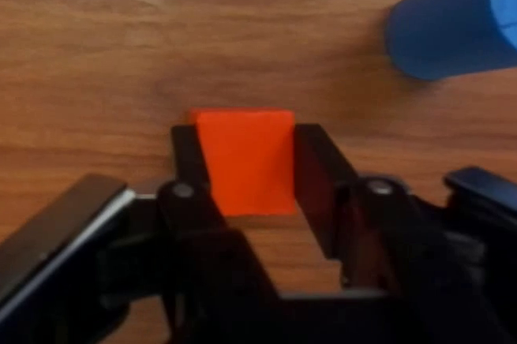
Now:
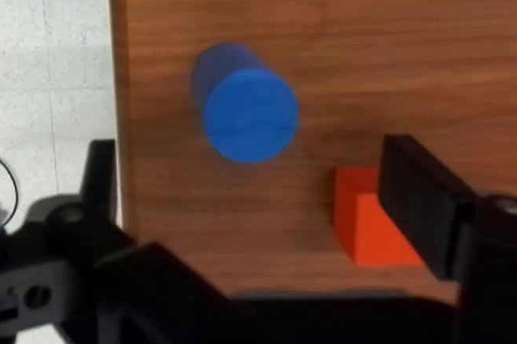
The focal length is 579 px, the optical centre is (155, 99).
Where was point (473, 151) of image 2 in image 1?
[350, 101]
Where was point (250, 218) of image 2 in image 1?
hidden
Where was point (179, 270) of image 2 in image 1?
on the gripper
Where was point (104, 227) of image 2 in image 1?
on the gripper
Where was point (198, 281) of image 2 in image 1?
on the gripper
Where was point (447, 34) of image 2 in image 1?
out of view
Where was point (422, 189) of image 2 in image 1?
on the gripper
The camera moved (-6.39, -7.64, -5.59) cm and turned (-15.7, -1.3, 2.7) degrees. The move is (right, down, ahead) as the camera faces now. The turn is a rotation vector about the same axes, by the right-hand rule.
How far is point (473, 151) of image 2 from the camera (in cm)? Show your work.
In image 1: (350, 101)
Lens distortion: small
With the camera's turn undone = (350, 101) rotated by (15.7, 1.3, -2.7) degrees = (369, -72)
Disparity in y = -72 - 151 = -223 px
Pixels from centre = -72 - 99 = -171 px
Depth = (focal length · move down - pixels from centre · move ahead) / disparity = (579 · (-7.64) - (-171) · (-5.59)) / (-223) = (-4423.56 - 955.89) / (-223) = -5379.45 / (-223) = 24.1 cm
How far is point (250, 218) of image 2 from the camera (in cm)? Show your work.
In image 1: hidden, so can't triangulate
Depth by eye ≈ 25.1 cm
